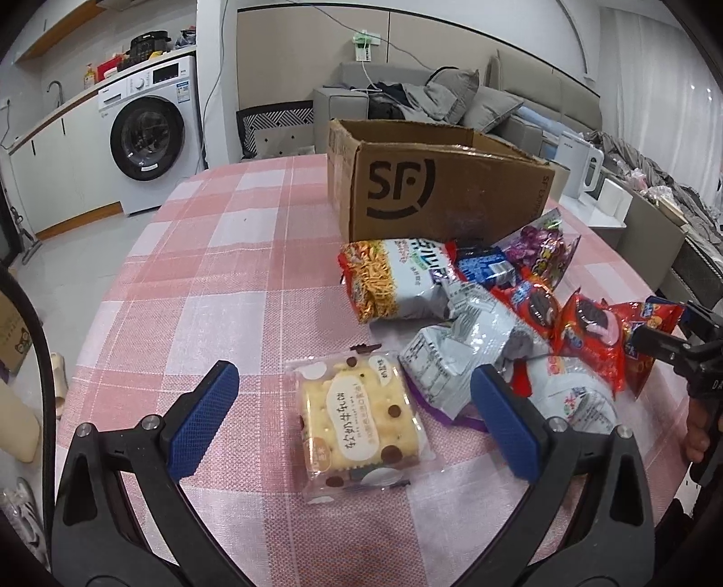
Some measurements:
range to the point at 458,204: 8 in.
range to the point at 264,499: 4 in.
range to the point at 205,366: 6 in.
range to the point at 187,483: 4 in.
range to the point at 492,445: 5 in.
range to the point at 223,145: 49 in.
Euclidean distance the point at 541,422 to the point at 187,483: 7 in.
